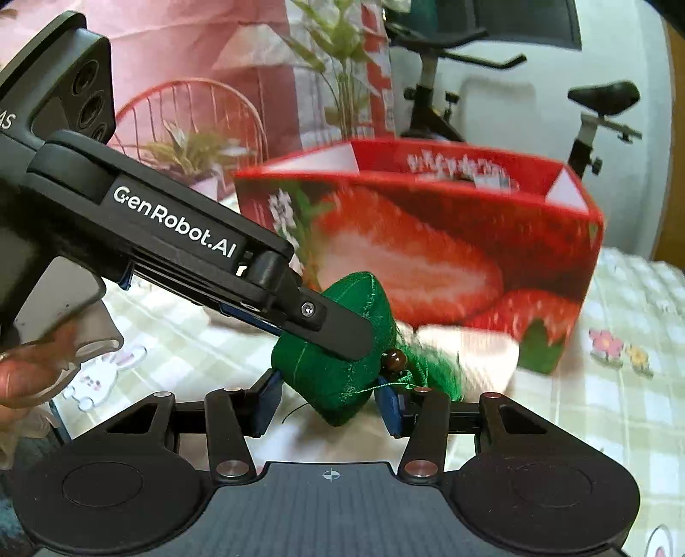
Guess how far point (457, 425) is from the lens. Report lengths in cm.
About 8.6 cm.

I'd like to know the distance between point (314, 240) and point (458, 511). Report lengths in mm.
About 240 mm.

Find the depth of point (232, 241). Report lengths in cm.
About 7.7 cm.

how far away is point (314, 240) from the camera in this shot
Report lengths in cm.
About 26.5 cm.

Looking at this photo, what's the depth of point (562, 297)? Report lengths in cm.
About 16.5 cm.

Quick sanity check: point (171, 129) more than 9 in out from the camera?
Yep.

